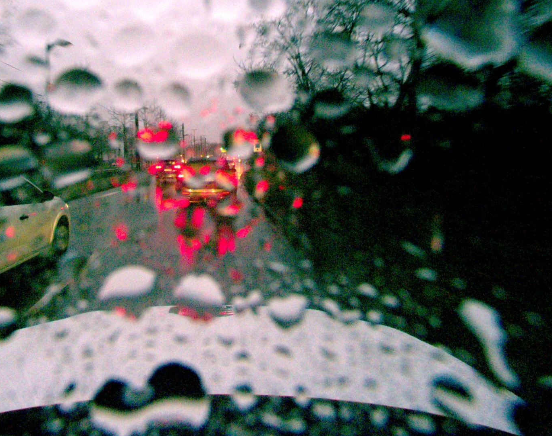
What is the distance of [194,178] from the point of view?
10841 millimetres

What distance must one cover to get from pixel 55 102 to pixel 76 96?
74.3 ft

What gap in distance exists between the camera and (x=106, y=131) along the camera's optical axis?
55.9 meters

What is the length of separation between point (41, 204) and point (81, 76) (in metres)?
16.8

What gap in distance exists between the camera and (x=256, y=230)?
11.0m

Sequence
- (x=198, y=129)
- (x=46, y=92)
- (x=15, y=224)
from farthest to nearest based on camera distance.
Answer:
(x=46, y=92), (x=198, y=129), (x=15, y=224)

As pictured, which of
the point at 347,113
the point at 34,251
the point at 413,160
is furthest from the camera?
the point at 347,113

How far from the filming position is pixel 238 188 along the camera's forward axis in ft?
36.3

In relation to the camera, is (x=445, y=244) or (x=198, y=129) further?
(x=198, y=129)

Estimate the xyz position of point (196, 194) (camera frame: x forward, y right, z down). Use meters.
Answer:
(10.90, -2.22, -0.63)

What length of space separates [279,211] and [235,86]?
12970 mm

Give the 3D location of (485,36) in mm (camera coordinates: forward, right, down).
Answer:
(6506, 3213, -2825)

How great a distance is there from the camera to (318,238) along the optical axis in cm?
696

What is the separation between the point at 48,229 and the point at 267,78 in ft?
53.2

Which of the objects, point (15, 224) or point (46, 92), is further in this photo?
point (46, 92)

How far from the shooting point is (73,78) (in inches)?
733

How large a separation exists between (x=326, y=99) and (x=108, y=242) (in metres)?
17.3

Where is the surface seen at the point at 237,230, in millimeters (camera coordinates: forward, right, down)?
(11051, -1103, 325)

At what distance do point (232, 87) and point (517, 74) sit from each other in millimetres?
14619

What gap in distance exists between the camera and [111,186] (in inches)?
794

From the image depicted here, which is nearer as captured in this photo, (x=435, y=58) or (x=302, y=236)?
(x=302, y=236)

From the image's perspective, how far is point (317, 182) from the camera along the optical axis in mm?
17712

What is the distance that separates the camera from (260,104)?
5250 centimetres
